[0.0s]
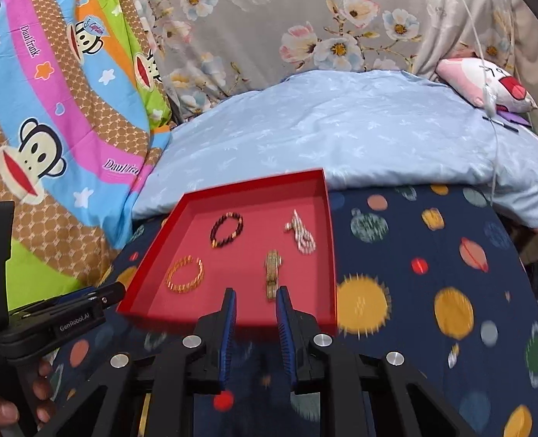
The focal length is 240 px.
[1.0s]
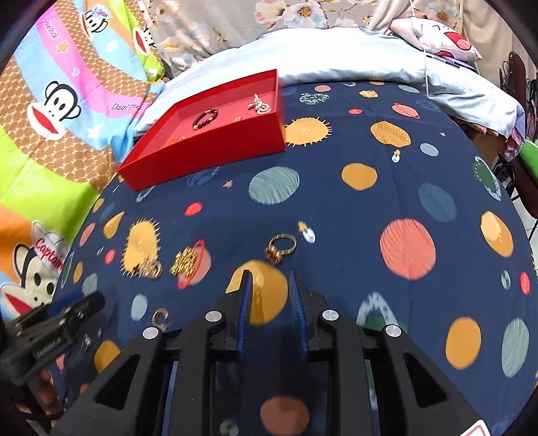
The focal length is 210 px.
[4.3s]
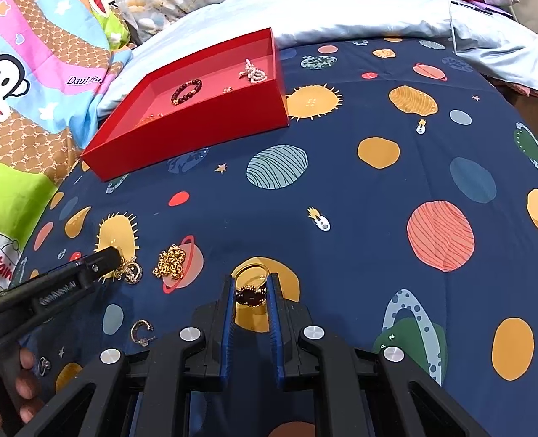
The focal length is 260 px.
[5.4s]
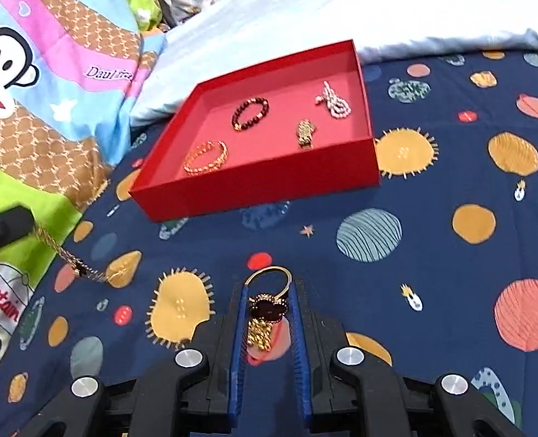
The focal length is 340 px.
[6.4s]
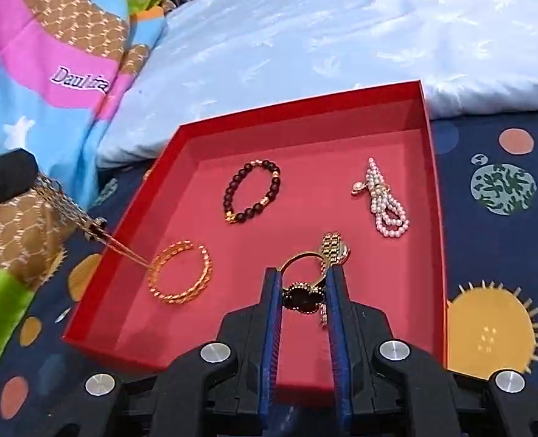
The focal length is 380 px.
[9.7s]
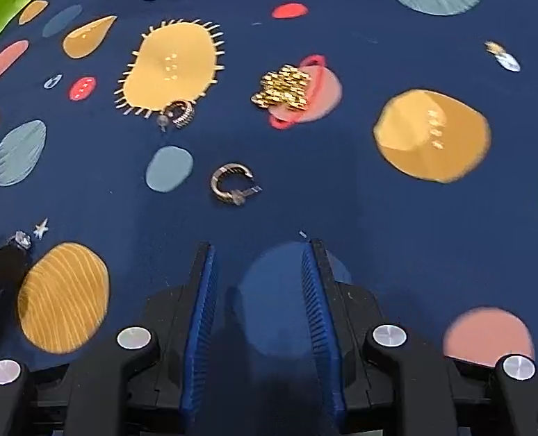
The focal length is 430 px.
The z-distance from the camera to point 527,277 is 130 millimetres.
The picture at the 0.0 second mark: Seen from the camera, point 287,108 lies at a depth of 733 millimetres.
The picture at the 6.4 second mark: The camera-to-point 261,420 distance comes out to 70 millimetres.
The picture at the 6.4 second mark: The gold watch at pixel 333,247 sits 253 millimetres from the camera.
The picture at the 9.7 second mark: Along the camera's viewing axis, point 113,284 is 175 millimetres out.
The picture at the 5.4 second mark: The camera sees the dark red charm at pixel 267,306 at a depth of 130 millimetres.
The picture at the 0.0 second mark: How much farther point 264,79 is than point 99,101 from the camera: 425 millimetres.
